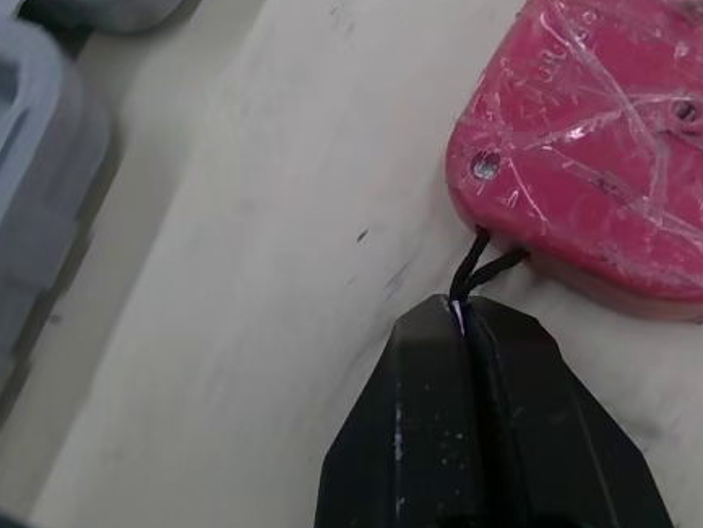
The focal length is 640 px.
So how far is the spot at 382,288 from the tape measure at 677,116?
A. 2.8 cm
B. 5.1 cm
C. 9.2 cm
B
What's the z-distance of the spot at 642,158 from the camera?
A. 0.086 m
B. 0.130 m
A
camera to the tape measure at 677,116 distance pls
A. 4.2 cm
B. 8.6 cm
B
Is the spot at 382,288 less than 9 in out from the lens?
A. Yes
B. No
A
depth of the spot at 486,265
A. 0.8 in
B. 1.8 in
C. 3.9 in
C
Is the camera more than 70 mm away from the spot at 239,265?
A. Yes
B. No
A
